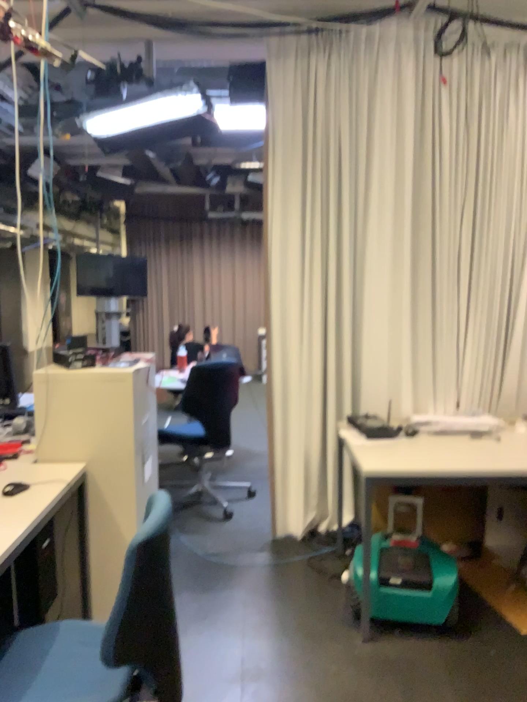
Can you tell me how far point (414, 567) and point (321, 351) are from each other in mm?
1235

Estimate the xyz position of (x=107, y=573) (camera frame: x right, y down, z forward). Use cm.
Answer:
(-70, 100, 263)

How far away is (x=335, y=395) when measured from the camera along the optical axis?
334cm

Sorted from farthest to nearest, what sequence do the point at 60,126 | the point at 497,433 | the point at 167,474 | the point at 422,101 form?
the point at 167,474 > the point at 422,101 > the point at 497,433 > the point at 60,126

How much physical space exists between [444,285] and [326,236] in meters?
0.70

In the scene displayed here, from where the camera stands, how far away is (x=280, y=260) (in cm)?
322

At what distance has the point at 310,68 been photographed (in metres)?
3.11

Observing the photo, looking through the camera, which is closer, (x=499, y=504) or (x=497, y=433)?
(x=497, y=433)

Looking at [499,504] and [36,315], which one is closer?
[36,315]

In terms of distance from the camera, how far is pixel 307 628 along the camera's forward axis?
2521 mm

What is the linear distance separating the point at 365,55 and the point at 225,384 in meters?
2.07

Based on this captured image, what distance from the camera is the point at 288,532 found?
133 inches

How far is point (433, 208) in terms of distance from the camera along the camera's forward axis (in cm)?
319

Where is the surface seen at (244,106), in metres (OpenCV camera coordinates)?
(-0.12, -1.43, 3.49)

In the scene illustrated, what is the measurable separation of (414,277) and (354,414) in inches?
33.0

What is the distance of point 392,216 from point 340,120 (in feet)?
1.91

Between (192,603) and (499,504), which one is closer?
(192,603)

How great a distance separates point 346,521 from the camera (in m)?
3.41

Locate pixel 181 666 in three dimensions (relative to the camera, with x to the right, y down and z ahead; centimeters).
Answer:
(-32, 122, 226)

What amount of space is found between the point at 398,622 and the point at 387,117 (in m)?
2.49

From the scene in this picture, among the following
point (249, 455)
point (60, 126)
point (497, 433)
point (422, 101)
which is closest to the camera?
point (60, 126)

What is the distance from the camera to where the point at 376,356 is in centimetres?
335

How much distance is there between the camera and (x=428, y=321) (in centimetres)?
328
